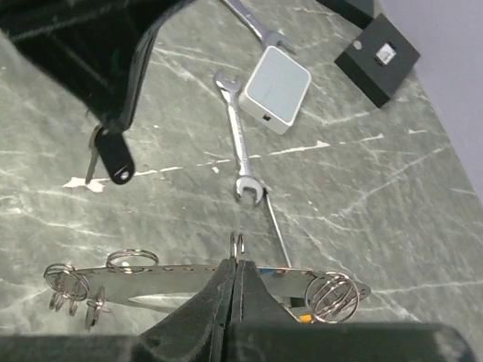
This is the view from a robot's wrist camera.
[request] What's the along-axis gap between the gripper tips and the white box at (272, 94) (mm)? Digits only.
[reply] 343
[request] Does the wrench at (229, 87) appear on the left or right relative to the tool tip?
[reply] left
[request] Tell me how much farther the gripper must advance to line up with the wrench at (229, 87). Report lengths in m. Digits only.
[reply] 0.346
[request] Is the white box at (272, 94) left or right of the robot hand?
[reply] right
